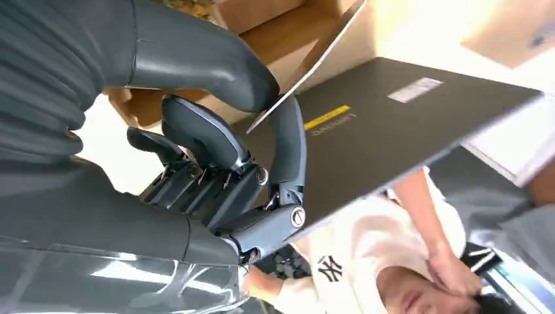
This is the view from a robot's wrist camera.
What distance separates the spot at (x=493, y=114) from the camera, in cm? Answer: Looks like 28.5 centimetres.
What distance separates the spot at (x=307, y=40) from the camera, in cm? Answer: Looks like 25.4 centimetres.
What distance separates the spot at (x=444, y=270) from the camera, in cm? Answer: Looks like 55.3 centimetres.
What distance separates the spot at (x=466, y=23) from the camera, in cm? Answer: Looks like 58.1 centimetres.
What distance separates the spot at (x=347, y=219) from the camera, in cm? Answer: Looks like 83.2 centimetres.
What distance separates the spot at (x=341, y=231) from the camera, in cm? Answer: Looks like 82.0 centimetres.
